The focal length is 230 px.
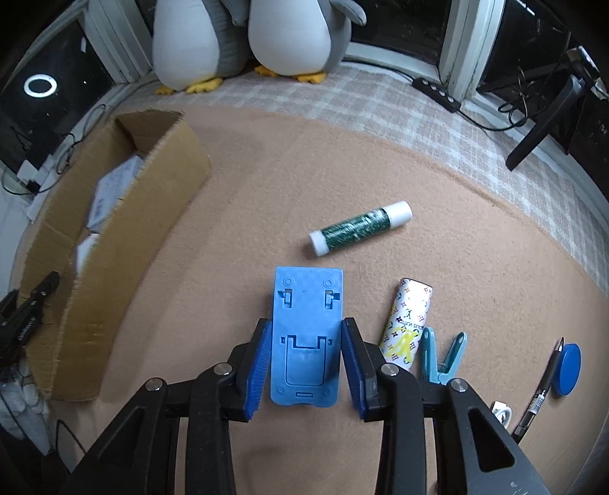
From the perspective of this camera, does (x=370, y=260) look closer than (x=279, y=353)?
No

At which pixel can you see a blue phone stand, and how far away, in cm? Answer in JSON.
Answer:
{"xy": [306, 339], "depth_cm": 11.5}

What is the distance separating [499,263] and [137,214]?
27.3 centimetres

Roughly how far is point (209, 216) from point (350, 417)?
179 mm

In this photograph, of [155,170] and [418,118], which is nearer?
[155,170]

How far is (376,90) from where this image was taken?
0.217 m

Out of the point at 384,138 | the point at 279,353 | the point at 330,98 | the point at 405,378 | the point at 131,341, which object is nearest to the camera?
the point at 405,378

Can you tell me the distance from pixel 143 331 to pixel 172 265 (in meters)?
0.060

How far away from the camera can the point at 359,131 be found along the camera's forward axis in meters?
0.193

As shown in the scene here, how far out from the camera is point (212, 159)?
0.642 feet

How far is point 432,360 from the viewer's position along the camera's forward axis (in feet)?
0.384

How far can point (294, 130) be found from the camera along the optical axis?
7.79 inches

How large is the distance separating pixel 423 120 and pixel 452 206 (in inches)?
4.57

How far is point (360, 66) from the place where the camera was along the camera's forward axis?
240 mm

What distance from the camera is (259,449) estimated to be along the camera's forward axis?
119 millimetres

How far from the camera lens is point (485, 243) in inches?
5.80

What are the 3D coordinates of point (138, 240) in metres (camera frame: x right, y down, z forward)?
(-0.122, -0.017, 0.139)

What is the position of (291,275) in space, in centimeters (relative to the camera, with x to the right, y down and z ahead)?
(-0.8, 0.6, 12.3)
